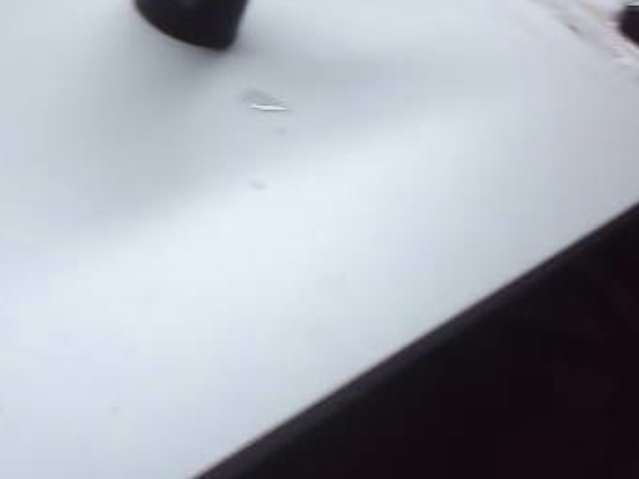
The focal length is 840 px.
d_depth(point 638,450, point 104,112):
46 in
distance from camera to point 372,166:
18 in
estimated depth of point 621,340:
60 in
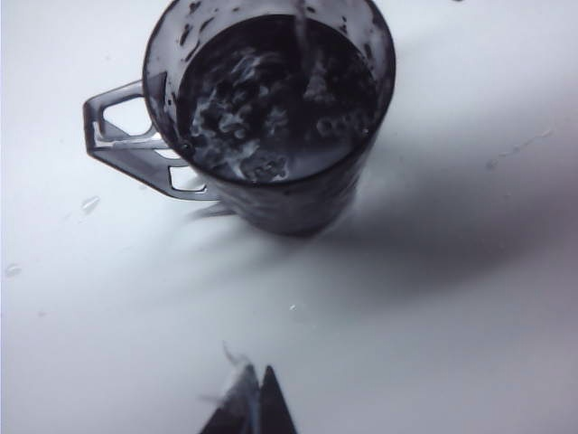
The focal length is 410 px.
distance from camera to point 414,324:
8 in
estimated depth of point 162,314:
8 in
